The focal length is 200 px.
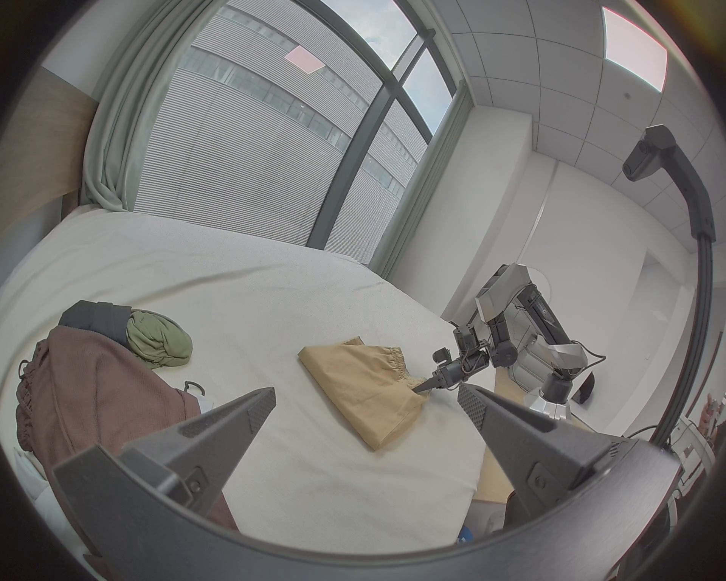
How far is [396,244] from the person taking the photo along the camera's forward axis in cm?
212.3

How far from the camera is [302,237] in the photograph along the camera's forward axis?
156.8 centimetres

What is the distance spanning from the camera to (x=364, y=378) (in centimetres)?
40.0

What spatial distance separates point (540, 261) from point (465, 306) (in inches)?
47.05

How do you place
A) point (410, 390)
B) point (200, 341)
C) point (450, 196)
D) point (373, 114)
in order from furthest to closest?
point (450, 196) → point (373, 114) → point (410, 390) → point (200, 341)

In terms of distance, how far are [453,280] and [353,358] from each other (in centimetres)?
189.4

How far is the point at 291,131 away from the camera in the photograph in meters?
1.039

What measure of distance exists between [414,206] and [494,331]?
1.912 meters

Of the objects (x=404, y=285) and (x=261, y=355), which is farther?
(x=404, y=285)

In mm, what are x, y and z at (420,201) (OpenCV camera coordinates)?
(639, -992, 2001)

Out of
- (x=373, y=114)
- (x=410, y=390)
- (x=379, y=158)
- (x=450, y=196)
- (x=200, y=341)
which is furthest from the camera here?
(x=450, y=196)

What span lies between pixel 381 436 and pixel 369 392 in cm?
8.5

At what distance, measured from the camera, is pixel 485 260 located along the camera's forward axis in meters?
2.314

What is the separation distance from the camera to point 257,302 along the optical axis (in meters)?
0.510

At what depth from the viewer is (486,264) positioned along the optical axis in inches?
92.27

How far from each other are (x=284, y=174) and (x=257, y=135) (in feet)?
1.069

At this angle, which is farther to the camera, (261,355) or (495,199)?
(495,199)

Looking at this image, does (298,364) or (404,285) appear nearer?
(298,364)

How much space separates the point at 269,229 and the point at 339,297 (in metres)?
0.906

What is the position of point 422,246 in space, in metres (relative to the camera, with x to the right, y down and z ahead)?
(0.690, -0.509, 2.180)

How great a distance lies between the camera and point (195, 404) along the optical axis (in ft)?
0.648

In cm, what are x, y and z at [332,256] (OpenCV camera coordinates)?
(-23.8, -27.7, 154.4)

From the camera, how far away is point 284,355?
1.280 ft
